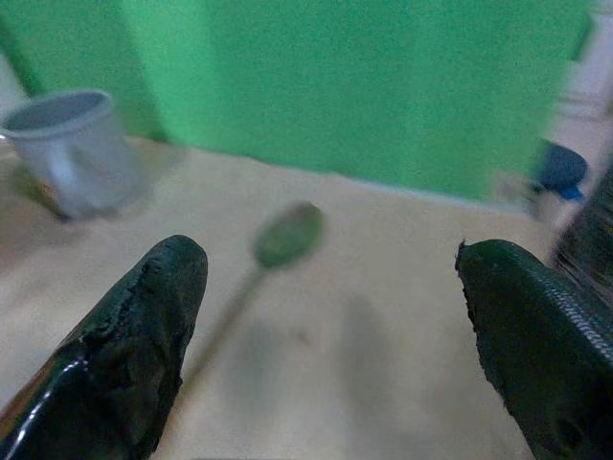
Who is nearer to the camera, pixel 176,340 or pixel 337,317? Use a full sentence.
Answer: Between pixel 176,340 and pixel 337,317, the lens is nearest to pixel 176,340.
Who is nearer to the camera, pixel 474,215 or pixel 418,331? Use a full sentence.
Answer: Between pixel 474,215 and pixel 418,331, the lens is nearest to pixel 418,331.
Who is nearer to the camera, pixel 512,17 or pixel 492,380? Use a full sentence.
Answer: Between pixel 512,17 and pixel 492,380, the lens is nearest to pixel 492,380.
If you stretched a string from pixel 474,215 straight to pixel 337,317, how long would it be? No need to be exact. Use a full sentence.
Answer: Going straight from pixel 474,215 to pixel 337,317 covers 0.12 m.
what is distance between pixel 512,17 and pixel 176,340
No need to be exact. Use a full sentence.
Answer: A straight line from pixel 512,17 to pixel 176,340 would be 0.22 m long.
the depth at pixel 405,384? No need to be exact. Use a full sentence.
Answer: Pixel 405,384 is at a depth of 0.18 m.
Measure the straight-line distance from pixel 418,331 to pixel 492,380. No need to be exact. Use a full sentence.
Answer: The real-world distance between pixel 418,331 and pixel 492,380 is approximately 0.12 m.
